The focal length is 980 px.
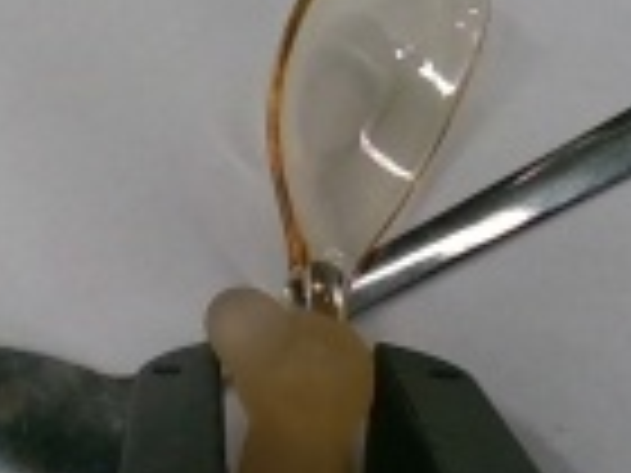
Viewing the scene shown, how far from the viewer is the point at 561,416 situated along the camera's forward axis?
0.12 m

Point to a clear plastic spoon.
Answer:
[385,60]

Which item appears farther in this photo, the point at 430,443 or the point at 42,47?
the point at 42,47

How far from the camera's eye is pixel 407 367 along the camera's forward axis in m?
0.09

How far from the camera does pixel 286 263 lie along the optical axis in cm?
10.6

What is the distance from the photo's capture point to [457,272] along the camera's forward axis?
0.12m

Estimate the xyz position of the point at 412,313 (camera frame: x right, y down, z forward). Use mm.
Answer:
(11, 9, 115)

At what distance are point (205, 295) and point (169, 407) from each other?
1.31 inches

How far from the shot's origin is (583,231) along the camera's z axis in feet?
0.41

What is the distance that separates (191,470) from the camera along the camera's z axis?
0.241 feet

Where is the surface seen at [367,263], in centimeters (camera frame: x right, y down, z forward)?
(0.5, 0.3, 11.3)

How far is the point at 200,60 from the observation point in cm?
13.1

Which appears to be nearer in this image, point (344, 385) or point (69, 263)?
point (344, 385)

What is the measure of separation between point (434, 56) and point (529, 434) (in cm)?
4.5

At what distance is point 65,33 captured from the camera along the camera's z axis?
0.13 m

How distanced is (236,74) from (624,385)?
61 millimetres

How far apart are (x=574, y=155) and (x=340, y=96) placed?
3.5 cm
